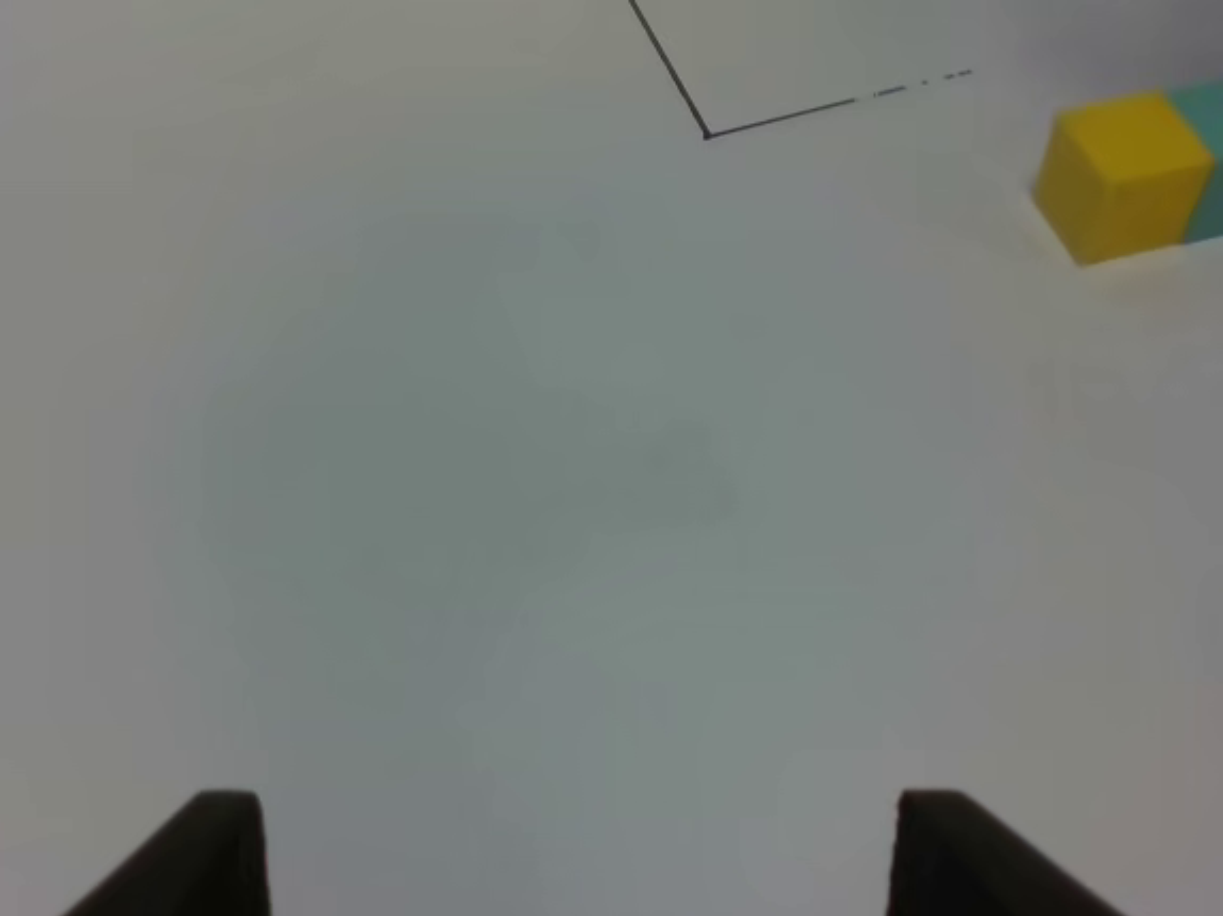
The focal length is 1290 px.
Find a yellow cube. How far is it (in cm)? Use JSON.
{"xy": [1126, 165], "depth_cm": 45.8}
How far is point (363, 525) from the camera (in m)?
0.42
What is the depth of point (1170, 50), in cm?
55.2
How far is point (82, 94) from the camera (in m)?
0.55
